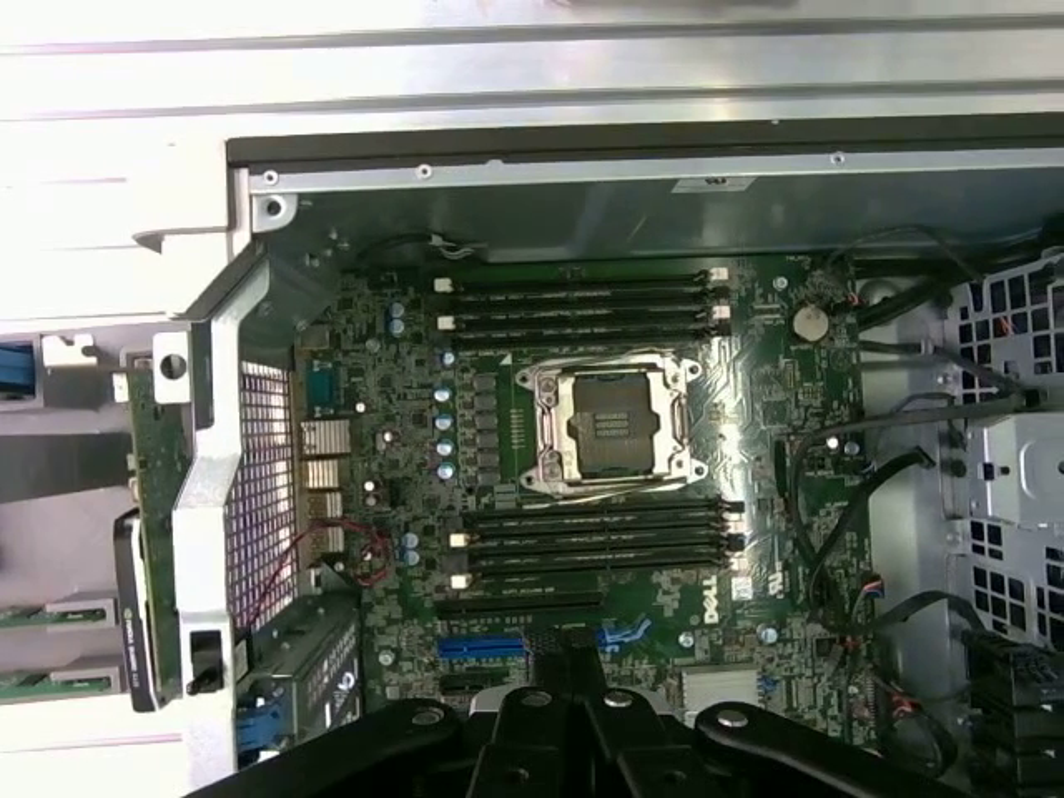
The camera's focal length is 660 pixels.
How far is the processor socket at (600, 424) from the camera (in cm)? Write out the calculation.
Actual size ≈ 8.2 cm
Endpoints: (537, 429), (686, 419)
Apparent size = √((686 − 537)² + (429 − 419)²) = 149 px
Depth = focal length × actual size ÷ apparent size = 660 × 8.2 ÷ 149 = 36.3 cm
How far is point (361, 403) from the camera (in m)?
0.348
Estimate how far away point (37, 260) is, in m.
0.375
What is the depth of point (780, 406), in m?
0.363
